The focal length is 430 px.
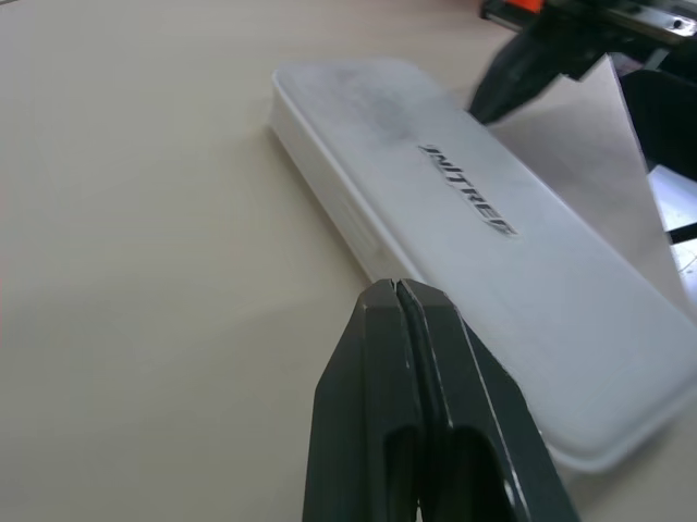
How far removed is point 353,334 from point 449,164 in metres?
0.121

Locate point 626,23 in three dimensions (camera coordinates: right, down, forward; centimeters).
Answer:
(13.2, -11.4, 20.0)

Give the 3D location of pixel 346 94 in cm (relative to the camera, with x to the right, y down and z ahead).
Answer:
(-0.1, -7.5, 19.0)

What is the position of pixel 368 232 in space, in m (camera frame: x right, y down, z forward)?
(0.007, -0.011, 0.149)

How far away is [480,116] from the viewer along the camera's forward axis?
24.0 centimetres

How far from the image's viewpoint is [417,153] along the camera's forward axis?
17.5 centimetres

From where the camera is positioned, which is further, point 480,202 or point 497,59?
point 497,59

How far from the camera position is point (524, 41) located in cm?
22.1

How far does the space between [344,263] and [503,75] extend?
5.69 inches

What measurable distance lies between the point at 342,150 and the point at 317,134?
14 mm

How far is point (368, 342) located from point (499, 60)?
0.712 feet

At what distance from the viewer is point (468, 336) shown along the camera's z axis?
0.069 metres

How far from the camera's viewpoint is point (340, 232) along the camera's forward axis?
169 mm

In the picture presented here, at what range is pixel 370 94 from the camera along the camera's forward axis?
19.5cm

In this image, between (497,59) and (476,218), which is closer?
(476,218)

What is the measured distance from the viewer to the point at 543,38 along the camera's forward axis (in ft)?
0.709

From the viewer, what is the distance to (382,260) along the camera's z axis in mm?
142

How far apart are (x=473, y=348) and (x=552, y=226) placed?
113mm

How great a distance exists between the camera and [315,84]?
191mm

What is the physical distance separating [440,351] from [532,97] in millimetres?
220
